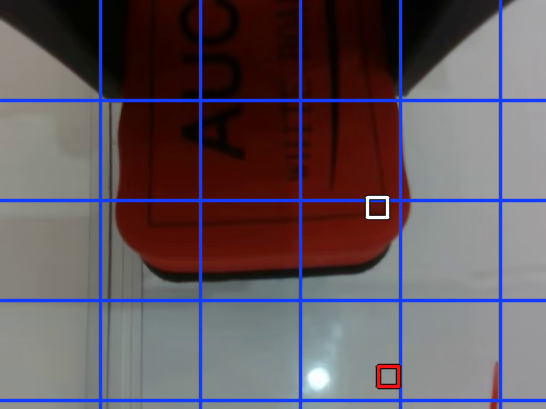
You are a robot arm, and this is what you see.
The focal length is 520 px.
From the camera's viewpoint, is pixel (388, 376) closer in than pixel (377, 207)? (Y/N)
N.
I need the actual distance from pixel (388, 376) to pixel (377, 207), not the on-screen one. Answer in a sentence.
The 3D distance between pixel (388, 376) and pixel (377, 207) comes to 11.0 cm.
